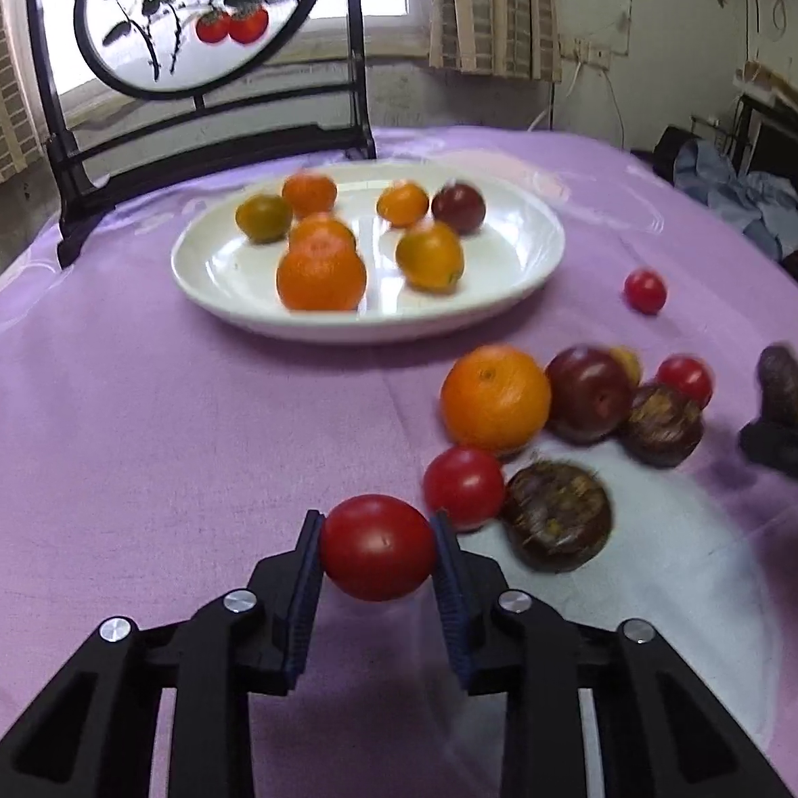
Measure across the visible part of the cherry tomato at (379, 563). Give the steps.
True size ~ 2.9 cm
Edges: (370, 494), (384, 601)
Size in pixels = sqrt((384 - 370)**2 + (601 - 494)**2) = 108 px
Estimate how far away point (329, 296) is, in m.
0.192
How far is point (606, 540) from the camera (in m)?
0.125
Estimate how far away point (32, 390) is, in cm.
19.8
